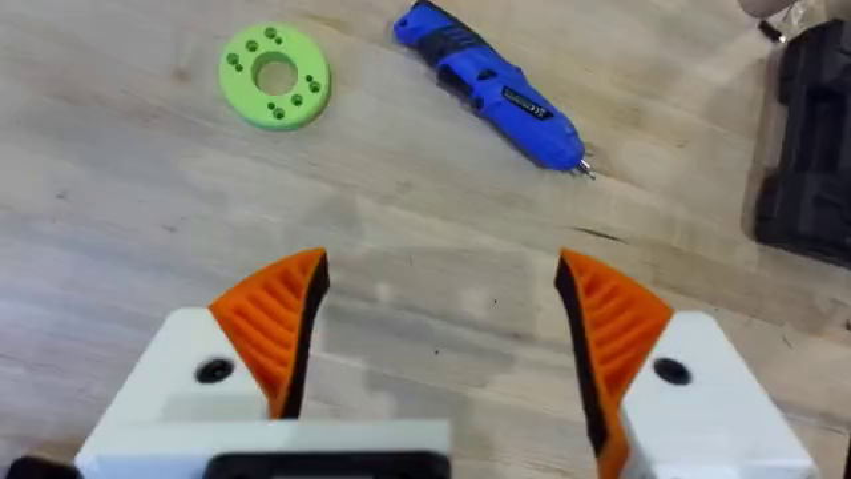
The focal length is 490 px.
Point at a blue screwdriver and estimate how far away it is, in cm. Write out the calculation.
Location: (492, 85)
Edges: (478, 114), (518, 68)
Size in the image = √((518 - 478)² + (114 - 68)²) = 61 px
Actual size ≈ 5.5 cm
Depth = focal length × actual size / size in the image = 490 × 5.5 / 61 = 44.2 cm
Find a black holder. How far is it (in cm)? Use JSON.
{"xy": [811, 148], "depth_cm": 50.8}
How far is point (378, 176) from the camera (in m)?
0.46
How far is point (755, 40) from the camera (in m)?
0.56
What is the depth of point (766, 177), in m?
0.55
